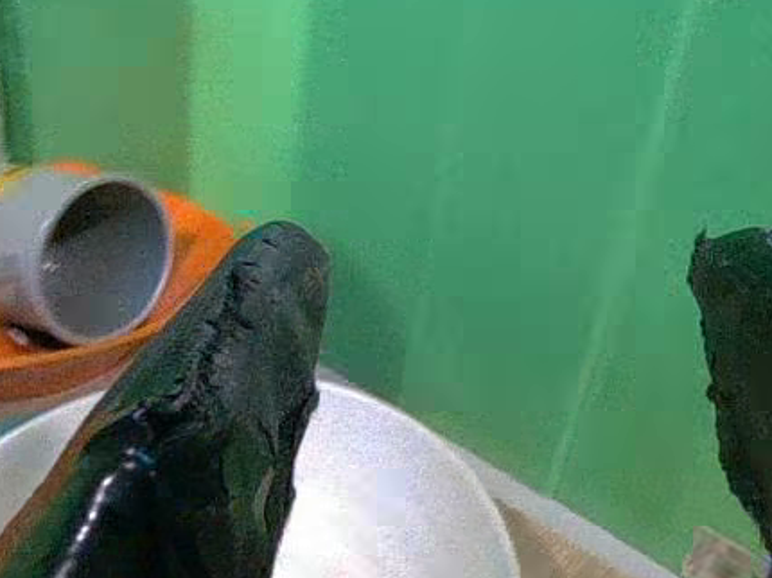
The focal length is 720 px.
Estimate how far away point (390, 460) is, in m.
0.235
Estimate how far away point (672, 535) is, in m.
0.271
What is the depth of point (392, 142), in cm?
31.1
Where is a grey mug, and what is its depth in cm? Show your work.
Position in the image: (60, 250)
Endpoints: (12, 324), (56, 165)
Span in the image = √((56 − 12)² + (324 − 165)²) = 165 px
Real span ≈ 7.6 cm
Depth = focal length × real span / span in the image = 720 × 7.6 / 165 = 33.2 cm
